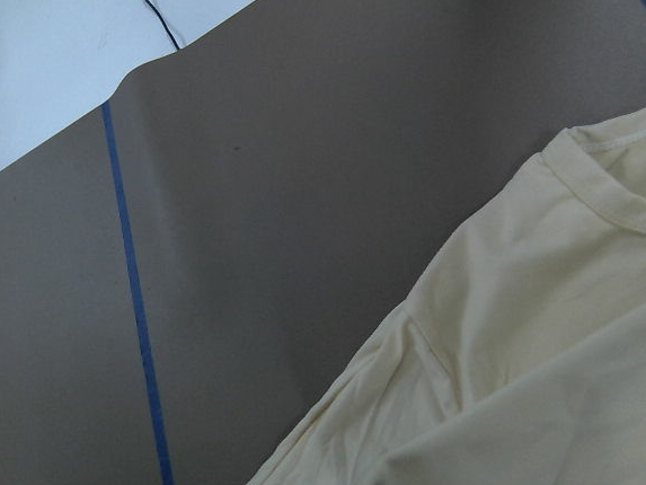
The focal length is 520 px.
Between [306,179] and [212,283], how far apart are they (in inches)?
4.09

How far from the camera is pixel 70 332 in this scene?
0.440 metres

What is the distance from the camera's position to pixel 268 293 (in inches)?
14.32

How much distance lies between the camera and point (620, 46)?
0.298 m

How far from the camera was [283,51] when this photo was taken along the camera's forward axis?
1.319 feet

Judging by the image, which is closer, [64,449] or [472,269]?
[472,269]

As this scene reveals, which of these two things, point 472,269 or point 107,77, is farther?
point 107,77

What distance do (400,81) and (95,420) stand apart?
13.59 inches

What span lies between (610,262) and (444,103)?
0.137 metres

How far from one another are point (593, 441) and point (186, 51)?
1.340 ft

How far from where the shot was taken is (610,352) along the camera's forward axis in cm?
24.7

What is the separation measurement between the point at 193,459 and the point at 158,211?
0.193 m

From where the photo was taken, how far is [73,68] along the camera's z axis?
0.671 meters

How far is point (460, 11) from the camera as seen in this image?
345 millimetres

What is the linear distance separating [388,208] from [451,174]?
4.5 centimetres

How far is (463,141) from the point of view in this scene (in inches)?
12.85

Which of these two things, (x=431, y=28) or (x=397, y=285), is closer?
(x=397, y=285)

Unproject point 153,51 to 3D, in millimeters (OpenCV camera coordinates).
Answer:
(-200, -226, 614)

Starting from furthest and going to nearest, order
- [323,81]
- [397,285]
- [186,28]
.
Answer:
1. [186,28]
2. [323,81]
3. [397,285]

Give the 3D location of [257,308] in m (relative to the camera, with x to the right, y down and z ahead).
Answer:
(-0.046, 0.046, 0.366)

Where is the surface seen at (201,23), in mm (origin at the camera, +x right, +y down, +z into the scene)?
(-139, -250, 593)

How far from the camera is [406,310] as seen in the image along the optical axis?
1.010 ft

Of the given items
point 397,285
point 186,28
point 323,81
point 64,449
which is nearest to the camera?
point 397,285
